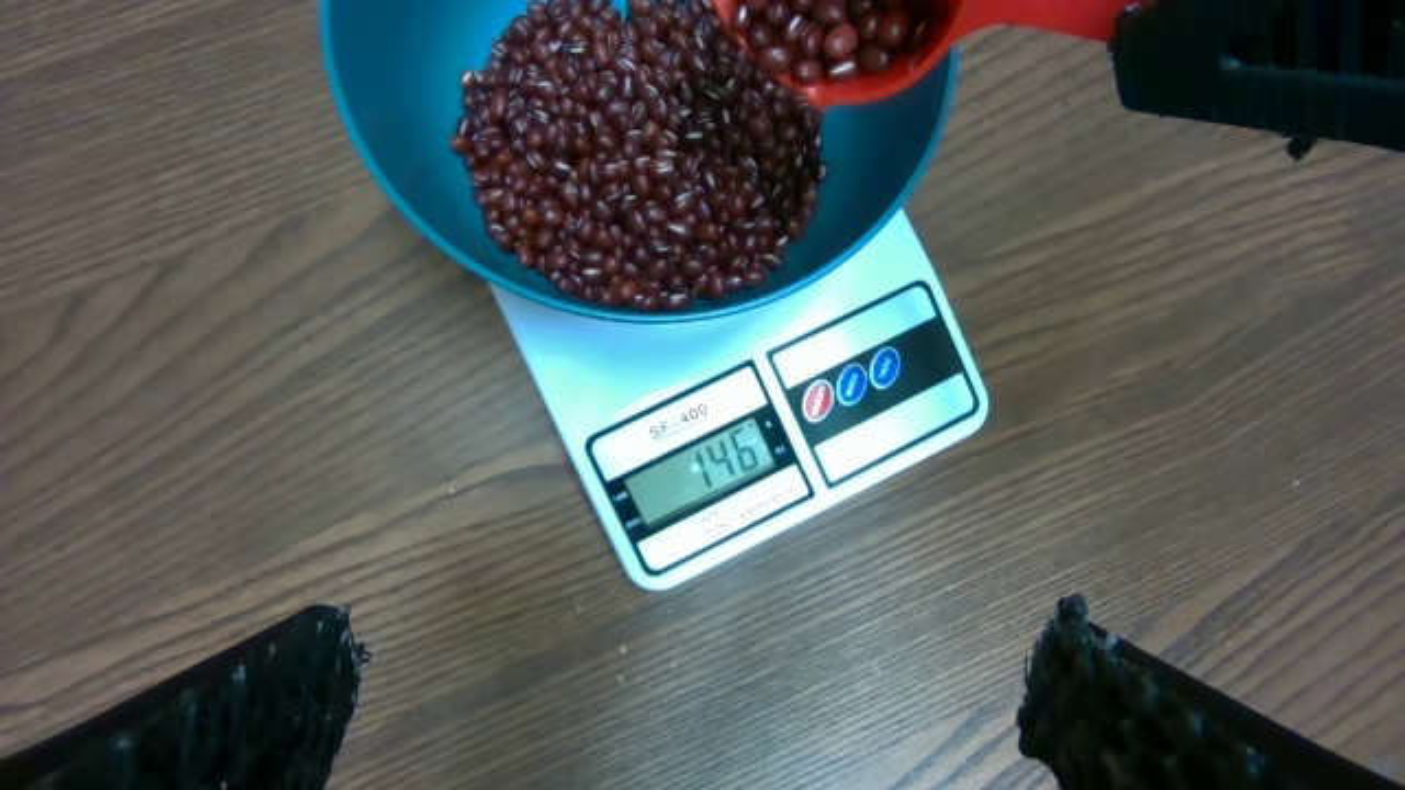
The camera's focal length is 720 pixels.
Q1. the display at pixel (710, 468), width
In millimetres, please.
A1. 19 mm

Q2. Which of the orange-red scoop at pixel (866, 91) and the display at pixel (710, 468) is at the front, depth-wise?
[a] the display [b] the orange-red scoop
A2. b

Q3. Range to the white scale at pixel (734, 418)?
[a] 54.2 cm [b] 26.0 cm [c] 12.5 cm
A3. b

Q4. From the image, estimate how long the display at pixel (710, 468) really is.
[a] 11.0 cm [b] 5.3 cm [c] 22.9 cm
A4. b

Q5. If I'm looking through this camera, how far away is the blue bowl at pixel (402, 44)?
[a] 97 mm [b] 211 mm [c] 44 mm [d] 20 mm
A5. b

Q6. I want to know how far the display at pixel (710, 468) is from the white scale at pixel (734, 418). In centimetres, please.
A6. 2.0 cm

